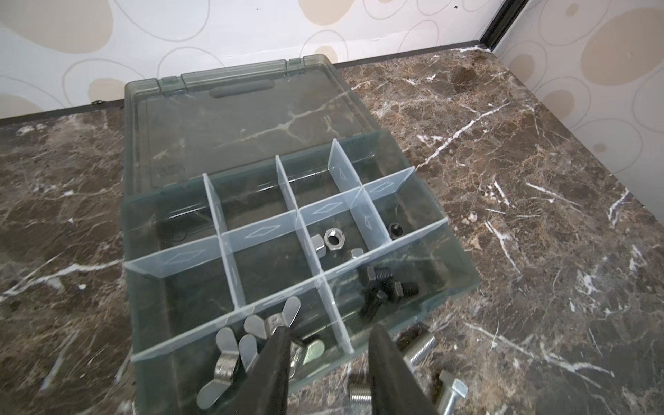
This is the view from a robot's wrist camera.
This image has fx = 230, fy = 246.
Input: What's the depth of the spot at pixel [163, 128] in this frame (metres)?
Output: It's about 0.309 m away.
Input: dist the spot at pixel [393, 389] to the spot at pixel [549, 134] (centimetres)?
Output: About 54.8 cm apart.
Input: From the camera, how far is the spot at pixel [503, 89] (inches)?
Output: I'd say 18.1 in.
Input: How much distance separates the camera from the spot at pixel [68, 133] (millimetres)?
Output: Looks like 288 mm.
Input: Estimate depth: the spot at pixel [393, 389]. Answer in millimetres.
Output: Somewhere near 64 mm.
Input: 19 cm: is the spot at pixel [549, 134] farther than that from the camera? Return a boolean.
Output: True
